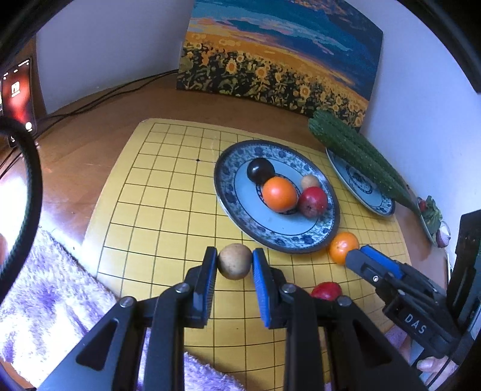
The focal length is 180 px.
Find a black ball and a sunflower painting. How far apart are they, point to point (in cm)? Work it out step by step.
Black ball: pixel (261, 171), depth: about 17.6 cm
Sunflower painting: pixel (303, 57), depth: about 28.2 cm
Difference across the image: about 31.3 cm
Depth difference = 28.2 - 17.6 = 10.6 cm
Distance = sqrt(difference across the image^2 + depth difference^2) = sqrt(31.3^2 + 10.6^2) = 33.0 cm
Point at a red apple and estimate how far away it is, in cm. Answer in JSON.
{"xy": [313, 200], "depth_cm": 16.5}
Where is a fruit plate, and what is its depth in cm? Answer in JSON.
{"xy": [291, 232], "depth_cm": 16.8}
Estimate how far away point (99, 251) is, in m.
0.118
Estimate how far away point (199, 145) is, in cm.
21.3
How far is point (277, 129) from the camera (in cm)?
29.3
